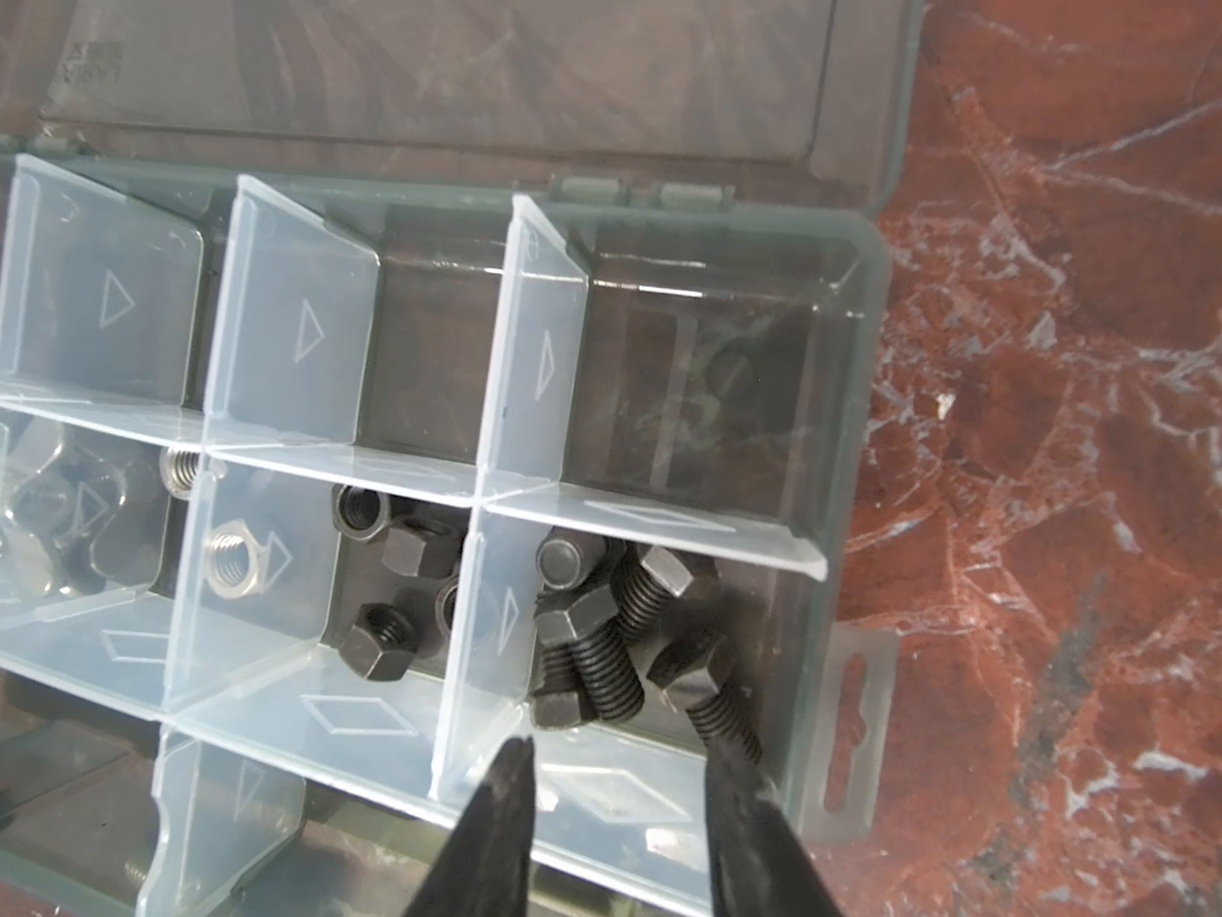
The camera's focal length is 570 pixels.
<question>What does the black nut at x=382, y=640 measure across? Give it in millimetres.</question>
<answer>20 millimetres</answer>
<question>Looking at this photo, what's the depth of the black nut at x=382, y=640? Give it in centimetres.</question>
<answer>17 centimetres</answer>
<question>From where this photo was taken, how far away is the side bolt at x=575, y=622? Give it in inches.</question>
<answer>6 inches</answer>
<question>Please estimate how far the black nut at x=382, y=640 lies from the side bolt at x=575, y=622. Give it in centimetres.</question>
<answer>6 centimetres</answer>
